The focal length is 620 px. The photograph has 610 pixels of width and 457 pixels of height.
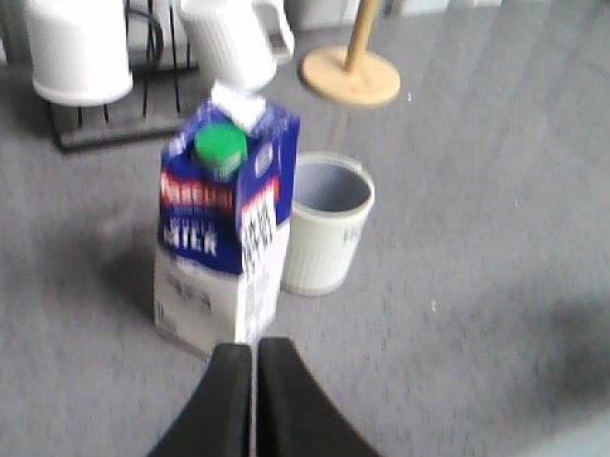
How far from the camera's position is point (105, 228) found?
559mm

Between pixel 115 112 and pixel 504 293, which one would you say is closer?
pixel 504 293

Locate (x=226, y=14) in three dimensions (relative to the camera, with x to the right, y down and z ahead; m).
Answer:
(-0.075, -0.205, 0.587)

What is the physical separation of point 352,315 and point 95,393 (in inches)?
8.34

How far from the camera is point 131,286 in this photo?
0.517m

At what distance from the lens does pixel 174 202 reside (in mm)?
374

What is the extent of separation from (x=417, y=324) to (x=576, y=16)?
706 mm

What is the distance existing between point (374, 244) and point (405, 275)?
4.2 cm

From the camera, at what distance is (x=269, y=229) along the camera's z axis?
1.356 feet

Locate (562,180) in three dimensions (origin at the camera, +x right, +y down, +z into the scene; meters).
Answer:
(0.275, -0.051, 0.682)

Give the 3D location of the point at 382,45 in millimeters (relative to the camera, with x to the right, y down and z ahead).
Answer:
(107, -254, 868)

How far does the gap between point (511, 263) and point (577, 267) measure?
6.1 centimetres

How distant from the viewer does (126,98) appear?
2.308 feet

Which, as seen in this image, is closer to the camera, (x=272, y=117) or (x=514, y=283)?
(x=272, y=117)

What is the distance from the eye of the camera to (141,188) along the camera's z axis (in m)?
0.605

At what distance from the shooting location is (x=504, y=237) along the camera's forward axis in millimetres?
608

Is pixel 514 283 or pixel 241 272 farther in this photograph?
pixel 514 283

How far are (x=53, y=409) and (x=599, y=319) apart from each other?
0.445 metres

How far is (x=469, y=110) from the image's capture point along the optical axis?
765 millimetres

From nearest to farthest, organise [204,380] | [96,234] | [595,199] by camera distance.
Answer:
1. [204,380]
2. [96,234]
3. [595,199]

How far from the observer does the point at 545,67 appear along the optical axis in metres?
0.862

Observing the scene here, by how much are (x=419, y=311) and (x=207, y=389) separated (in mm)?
455

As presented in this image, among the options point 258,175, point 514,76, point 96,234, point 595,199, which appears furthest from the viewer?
point 514,76
